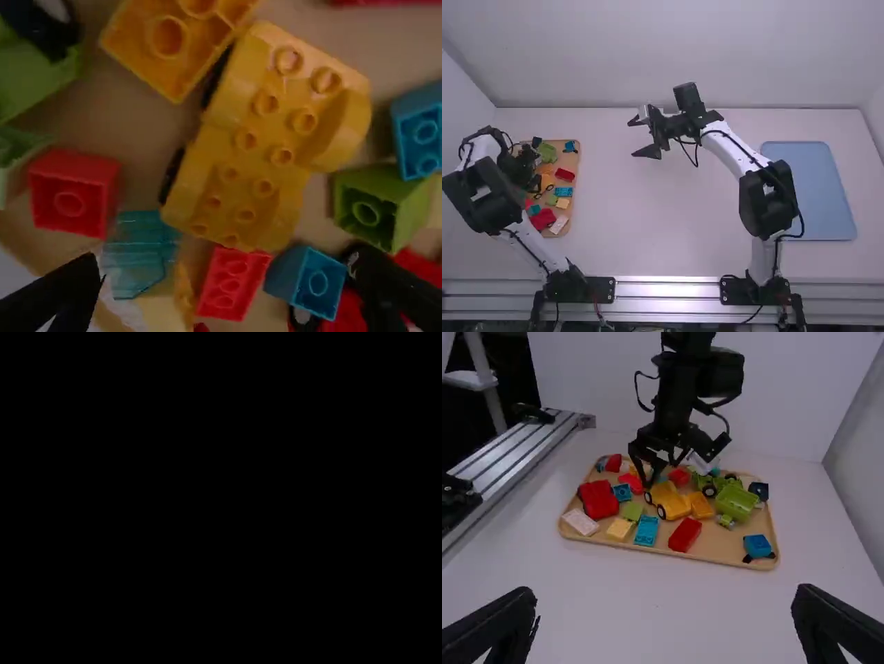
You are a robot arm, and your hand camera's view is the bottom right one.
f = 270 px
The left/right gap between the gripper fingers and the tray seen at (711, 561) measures 7.4 cm right.
